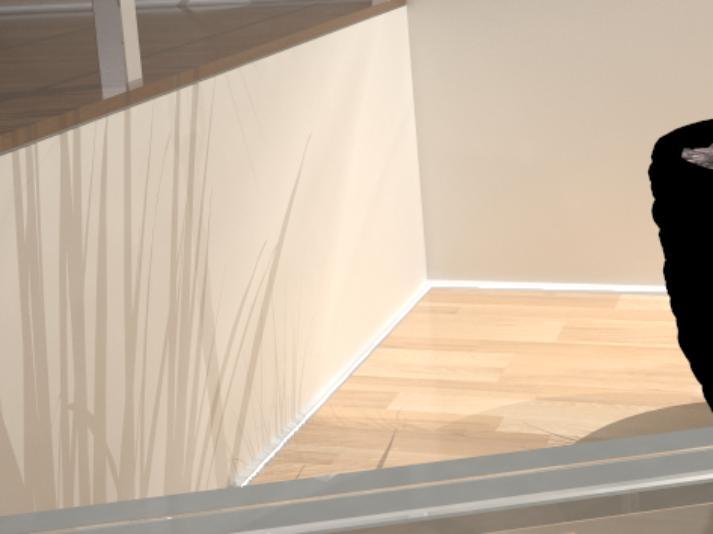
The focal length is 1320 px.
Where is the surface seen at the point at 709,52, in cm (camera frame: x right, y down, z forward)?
(49, -30, 181)

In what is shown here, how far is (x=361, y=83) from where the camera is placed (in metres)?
1.77

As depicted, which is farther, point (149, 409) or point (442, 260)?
point (442, 260)

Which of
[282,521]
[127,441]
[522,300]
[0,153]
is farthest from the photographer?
[522,300]

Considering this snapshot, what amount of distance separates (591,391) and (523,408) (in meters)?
0.09

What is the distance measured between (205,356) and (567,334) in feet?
2.01

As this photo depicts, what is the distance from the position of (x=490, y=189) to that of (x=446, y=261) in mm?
138

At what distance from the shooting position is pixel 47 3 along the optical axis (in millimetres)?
2155

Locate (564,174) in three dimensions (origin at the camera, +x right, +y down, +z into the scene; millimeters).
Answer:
(305, -135, 1934)

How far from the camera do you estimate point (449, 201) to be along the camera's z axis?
201 cm

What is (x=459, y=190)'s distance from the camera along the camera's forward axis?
200 cm

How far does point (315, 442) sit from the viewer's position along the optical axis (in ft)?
5.10

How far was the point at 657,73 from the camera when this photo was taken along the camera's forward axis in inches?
72.5

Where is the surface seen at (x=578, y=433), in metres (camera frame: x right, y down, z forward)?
(0.25, 0.18, 1.51)

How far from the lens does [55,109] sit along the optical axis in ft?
3.76

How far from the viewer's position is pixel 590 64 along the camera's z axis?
187 cm

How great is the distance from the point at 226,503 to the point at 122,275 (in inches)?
28.5

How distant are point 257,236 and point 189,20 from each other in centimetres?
47

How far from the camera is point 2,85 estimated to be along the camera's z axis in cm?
132

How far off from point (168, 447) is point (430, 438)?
343 millimetres

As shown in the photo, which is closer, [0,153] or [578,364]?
[0,153]

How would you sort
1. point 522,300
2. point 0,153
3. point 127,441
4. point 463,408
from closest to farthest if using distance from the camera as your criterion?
point 0,153 < point 127,441 < point 463,408 < point 522,300

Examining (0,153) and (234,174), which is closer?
(0,153)
